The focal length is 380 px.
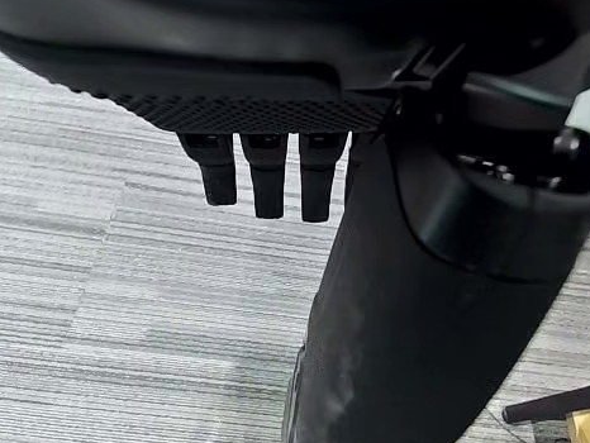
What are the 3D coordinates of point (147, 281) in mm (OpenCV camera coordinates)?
(-213, 85, 569)

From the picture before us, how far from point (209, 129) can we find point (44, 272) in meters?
0.58

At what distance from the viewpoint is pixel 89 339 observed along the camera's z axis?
529mm

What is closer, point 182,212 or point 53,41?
point 53,41

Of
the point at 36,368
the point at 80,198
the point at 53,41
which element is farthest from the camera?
the point at 80,198

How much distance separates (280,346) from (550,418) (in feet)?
1.16

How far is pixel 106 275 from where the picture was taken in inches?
22.34

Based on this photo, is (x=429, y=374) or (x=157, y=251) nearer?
(x=429, y=374)

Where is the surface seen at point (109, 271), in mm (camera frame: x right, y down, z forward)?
(-269, 71, 571)

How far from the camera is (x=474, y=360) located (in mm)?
64

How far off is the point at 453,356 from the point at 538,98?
0.04 metres

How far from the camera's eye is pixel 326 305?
0.254 ft

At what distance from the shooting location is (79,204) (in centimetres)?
61.3

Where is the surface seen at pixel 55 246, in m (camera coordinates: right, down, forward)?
(-0.352, 0.035, 0.580)

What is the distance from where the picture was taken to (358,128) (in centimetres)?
8.1

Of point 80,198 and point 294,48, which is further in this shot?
point 80,198

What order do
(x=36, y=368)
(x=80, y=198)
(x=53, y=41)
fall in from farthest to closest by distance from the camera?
(x=80, y=198) > (x=36, y=368) > (x=53, y=41)

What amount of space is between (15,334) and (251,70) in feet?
2.01

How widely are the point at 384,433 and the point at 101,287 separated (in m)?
0.56

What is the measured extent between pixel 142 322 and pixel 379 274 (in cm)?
54.6

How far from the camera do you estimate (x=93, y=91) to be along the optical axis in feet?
0.21

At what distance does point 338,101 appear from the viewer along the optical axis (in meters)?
0.07

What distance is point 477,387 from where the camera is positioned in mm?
68
